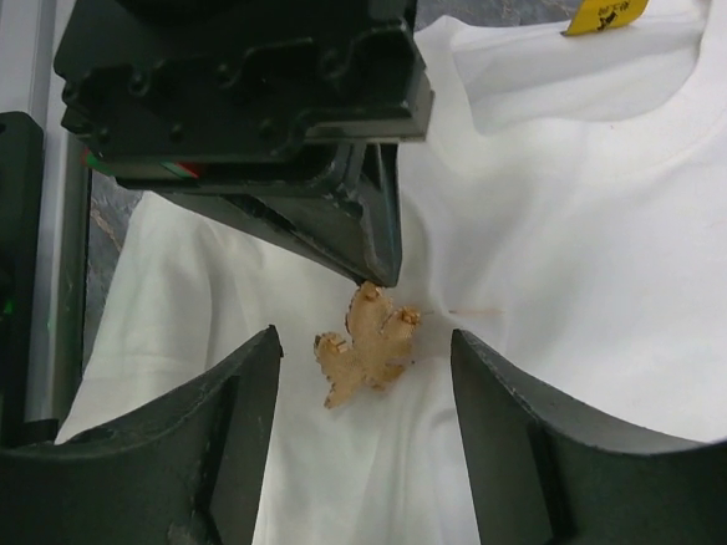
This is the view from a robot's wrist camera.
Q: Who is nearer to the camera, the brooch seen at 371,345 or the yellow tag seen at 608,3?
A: the brooch
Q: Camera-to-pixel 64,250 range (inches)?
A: 8.4 in
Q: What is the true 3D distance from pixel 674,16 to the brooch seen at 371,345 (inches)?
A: 9.4 in
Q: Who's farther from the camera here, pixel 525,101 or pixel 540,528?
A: pixel 525,101
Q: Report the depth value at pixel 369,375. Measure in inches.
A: 6.8 in
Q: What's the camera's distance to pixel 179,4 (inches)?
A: 3.1 in
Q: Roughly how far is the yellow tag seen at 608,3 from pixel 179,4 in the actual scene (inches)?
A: 8.3 in
